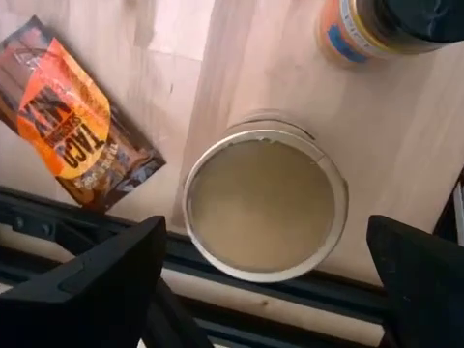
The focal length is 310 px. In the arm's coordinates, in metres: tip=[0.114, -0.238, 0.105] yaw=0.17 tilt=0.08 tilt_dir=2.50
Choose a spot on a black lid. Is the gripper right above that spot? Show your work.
Black lid: at (440, 20)
Going straight down, the gripper lands at: (264, 227)
Offset right in the image: about 0.048 m
Offset up in the image: about 0.067 m
Image right, in the arm's axes = (cos(yaw), sin(yaw)) = (cos(0.17), sin(0.17)) = (0.986, 0.169)
Image up, in the arm's axes = (-sin(yaw), cos(yaw)) = (-0.169, 0.986)
Move = offset right * image right + offset up * image up = 0.048 * (0.986, 0.169) + 0.067 * (-0.169, 0.986) = (0.036, 0.074) m
New position = tip + move = (0.114, -0.238) + (0.036, 0.074) = (0.150, -0.164) m
Distance to move = sqrt(0.036^2 + 0.074^2) = 0.082 m
Lined up (within 0.02 m)? 0.082 >= 0.02, so no
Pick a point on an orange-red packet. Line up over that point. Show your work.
Orange-red packet: at (34, 86)
Going straight down, the gripper lands at: (264, 227)
Offset right in the image: about -0.151 m
Offset up in the image: about 0.049 m
Image right, in the arm's axes = (cos(yaw), sin(yaw)) = (cos(0.17), sin(0.17)) = (0.986, 0.169)
Image up, in the arm's axes = (-sin(yaw), cos(yaw)) = (-0.169, 0.986)
Move = offset right * image right + offset up * image up = -0.151 * (0.986, 0.169) + 0.049 * (-0.169, 0.986) = (-0.157, 0.023) m
New position = tip + move = (0.114, -0.238) + (-0.157, 0.023) = (-0.043, -0.215) m
Distance to move = sqrt((-0.157)^2 + 0.023^2) = 0.159 m
Already lined up (within 0.02 m)? 0.159 >= 0.02, so no
